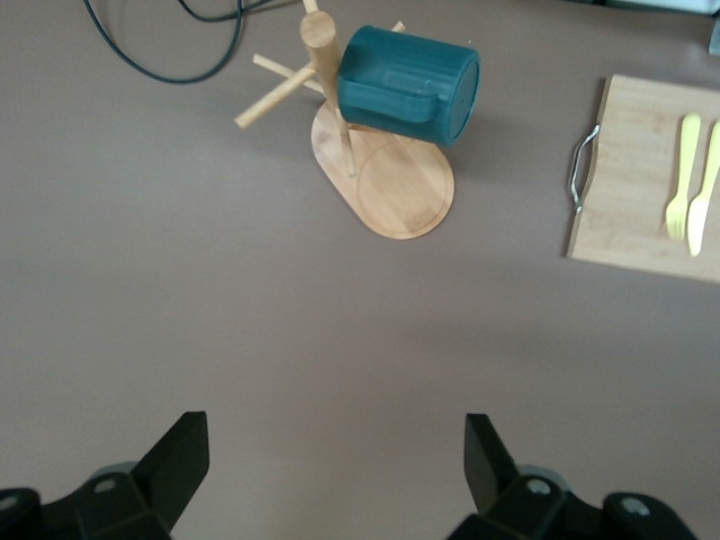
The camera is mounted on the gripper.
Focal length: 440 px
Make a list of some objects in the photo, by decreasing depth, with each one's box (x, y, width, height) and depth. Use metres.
1. wooden mug tree: [235, 0, 219, 240]; 0.583 m
2. wooden cutting board: [567, 75, 153, 207]; 0.570 m
3. yellow fork: [666, 114, 35, 127]; 0.569 m
4. teal mug: [338, 26, 142, 119]; 0.325 m

